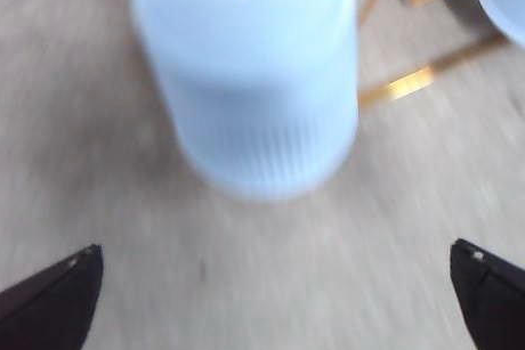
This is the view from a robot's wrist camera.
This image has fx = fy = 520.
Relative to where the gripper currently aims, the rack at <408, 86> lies 72 mm to the right and 7 mm up.
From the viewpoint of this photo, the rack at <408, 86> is 289 mm away.
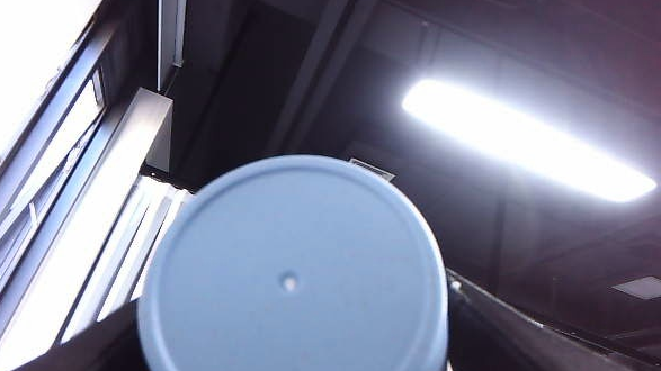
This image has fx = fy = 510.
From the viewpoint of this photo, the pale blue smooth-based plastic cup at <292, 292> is 90 mm away.
